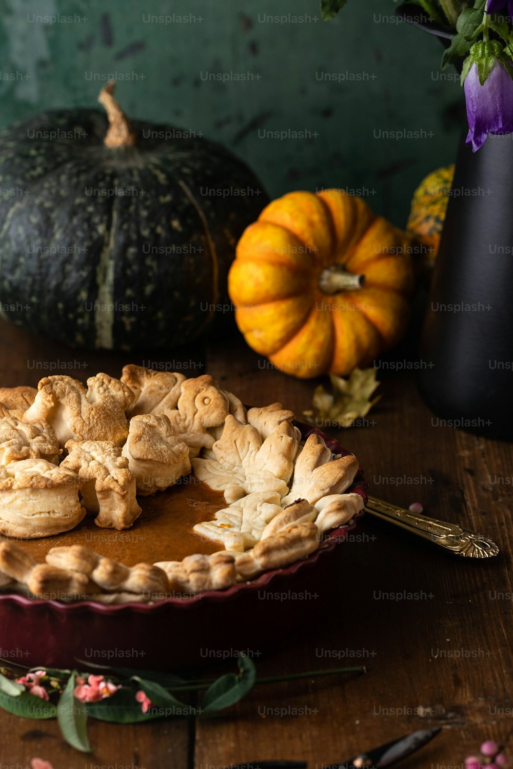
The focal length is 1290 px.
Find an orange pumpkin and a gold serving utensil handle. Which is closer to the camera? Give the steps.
Orange pumpkin: pixel (320, 283), depth ≈ 72.1 cm
Gold serving utensil handle: pixel (434, 530), depth ≈ 59.2 cm
Comparison: 59.2 < 72.1
Closer to the camera: gold serving utensil handle
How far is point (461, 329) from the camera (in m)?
0.661
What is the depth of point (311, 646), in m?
0.539
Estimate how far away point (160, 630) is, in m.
0.496
